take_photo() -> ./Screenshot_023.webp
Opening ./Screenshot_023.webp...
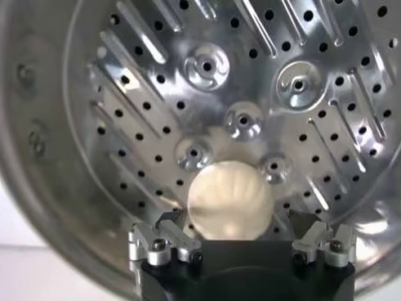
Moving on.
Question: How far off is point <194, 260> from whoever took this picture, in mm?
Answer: 149 millimetres

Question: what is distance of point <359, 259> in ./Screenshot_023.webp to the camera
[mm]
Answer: 205 millimetres

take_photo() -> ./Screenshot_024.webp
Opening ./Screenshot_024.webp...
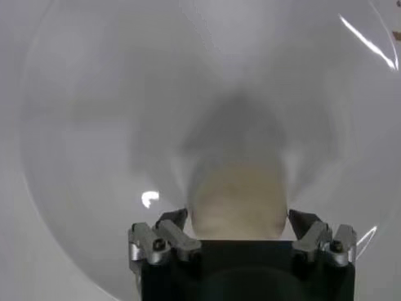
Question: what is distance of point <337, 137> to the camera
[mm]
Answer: 236 millimetres

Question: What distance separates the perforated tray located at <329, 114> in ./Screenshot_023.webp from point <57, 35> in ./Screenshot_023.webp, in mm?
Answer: 205 millimetres

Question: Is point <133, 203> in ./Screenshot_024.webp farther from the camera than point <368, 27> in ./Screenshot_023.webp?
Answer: yes

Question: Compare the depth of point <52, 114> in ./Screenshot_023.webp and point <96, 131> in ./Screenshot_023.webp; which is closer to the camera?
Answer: point <52, 114> in ./Screenshot_023.webp

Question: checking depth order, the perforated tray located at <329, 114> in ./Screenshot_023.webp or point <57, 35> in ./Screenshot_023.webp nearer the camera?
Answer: point <57, 35> in ./Screenshot_023.webp

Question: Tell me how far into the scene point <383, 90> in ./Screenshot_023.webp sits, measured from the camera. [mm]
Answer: 202 millimetres

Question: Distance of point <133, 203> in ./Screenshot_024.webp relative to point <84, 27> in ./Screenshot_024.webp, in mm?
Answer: 146 millimetres

